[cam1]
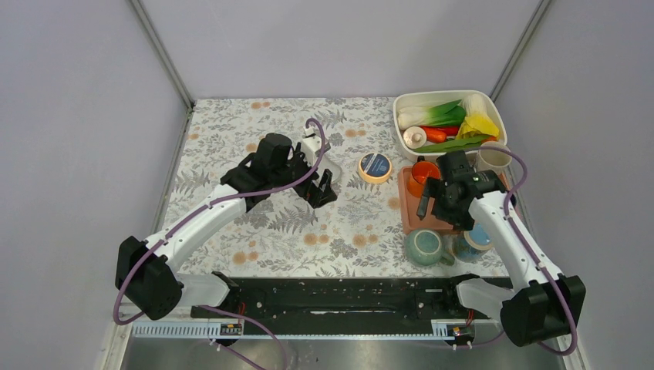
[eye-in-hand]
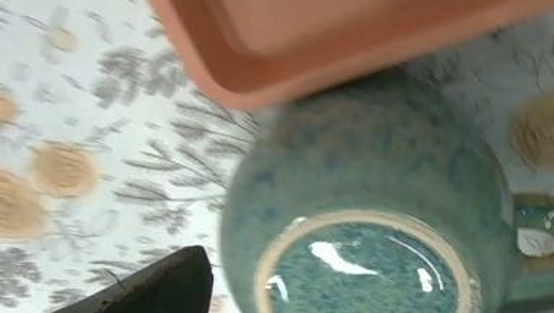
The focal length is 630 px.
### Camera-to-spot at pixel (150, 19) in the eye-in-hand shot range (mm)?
260

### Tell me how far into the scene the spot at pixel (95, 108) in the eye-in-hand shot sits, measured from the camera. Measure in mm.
286

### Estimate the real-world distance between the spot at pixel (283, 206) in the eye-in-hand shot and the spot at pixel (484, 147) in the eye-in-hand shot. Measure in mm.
74

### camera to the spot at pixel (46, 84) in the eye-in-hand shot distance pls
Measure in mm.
284

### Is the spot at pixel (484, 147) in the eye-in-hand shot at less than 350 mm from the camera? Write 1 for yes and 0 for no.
1

